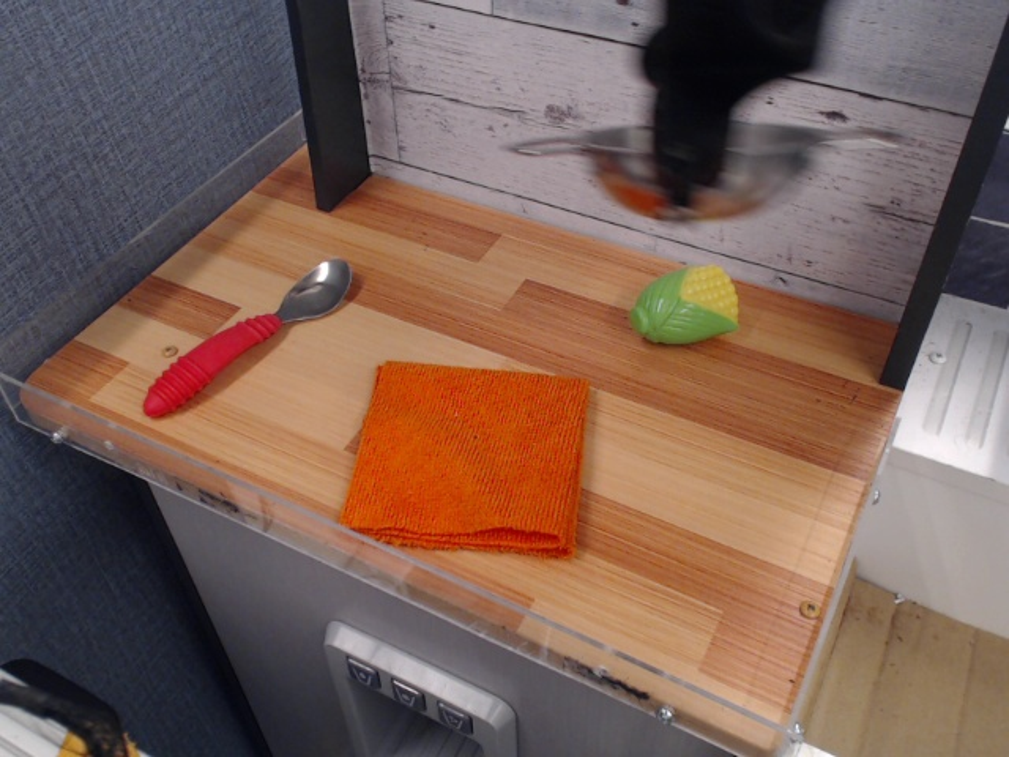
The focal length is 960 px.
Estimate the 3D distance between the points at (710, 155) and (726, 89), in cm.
3.4
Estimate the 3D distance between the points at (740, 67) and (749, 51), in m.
0.006
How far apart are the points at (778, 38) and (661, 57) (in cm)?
3.3
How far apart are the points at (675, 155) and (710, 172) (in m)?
0.066
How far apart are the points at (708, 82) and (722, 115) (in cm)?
1.2
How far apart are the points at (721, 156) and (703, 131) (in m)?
0.039
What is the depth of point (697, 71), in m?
0.277
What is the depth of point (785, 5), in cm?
25.2
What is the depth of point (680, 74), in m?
0.277
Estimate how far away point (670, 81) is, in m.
0.277
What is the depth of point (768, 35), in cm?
26.3
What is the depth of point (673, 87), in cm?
27.6
